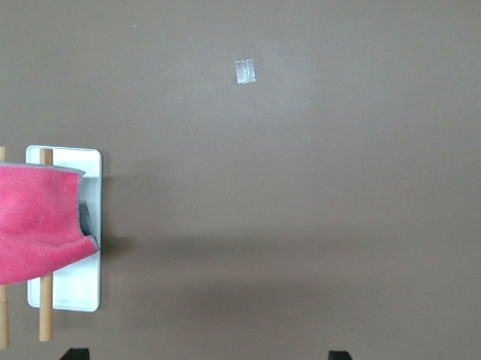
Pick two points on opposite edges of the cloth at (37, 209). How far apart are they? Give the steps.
Physical size ≈ 13.0 cm
Edge pixels: (33, 278), (41, 164)
Apparent size = √((41 - 33)² + (278 - 164)²) = 114 px
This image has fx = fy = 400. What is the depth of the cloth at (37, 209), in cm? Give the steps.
Distance from the camera = focal length × physical size / apparent size = 400 × 13.0 / 114 = 45.6 cm
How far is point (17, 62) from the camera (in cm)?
55.1
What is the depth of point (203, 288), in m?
0.590
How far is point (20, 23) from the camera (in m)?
0.543
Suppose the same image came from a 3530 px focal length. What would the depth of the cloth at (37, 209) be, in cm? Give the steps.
Distance from the camera = focal length × physical size / apparent size = 3530 × 13.0 / 114 = 402.5 cm
